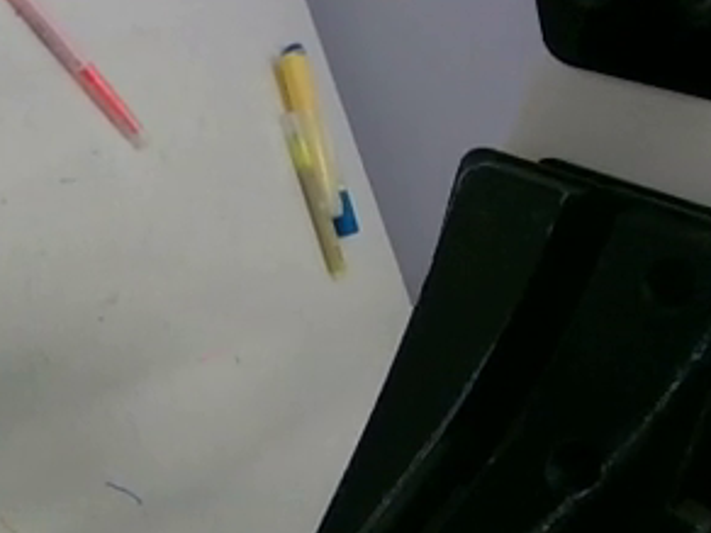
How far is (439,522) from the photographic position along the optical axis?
0.158 metres

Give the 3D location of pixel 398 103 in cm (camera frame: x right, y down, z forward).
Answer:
(3.3, -13.4, 83.1)

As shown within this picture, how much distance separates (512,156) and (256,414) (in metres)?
0.353

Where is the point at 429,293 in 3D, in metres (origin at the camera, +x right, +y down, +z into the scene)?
(0.013, 0.005, 0.179)

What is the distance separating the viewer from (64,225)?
0.417m

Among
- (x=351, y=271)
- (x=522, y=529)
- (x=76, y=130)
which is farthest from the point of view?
(x=351, y=271)

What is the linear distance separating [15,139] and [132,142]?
92 millimetres

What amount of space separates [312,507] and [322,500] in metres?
0.013

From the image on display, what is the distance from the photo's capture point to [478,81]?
80.9 centimetres

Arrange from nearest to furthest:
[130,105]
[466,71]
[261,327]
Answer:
1. [130,105]
2. [261,327]
3. [466,71]

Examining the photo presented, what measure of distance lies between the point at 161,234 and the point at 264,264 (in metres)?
0.107

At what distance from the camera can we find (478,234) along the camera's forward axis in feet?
0.583

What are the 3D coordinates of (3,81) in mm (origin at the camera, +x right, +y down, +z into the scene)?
(-153, -81, 410)

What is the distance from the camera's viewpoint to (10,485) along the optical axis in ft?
1.096

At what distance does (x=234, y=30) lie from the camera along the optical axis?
652mm

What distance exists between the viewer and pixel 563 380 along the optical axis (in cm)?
16.3

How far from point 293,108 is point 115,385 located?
327 millimetres

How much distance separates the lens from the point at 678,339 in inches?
6.19

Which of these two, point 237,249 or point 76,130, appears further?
point 237,249

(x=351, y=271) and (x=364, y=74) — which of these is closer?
(x=351, y=271)

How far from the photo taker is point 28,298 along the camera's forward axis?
1.240 ft

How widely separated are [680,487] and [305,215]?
1.652 feet

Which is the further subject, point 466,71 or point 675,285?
point 466,71
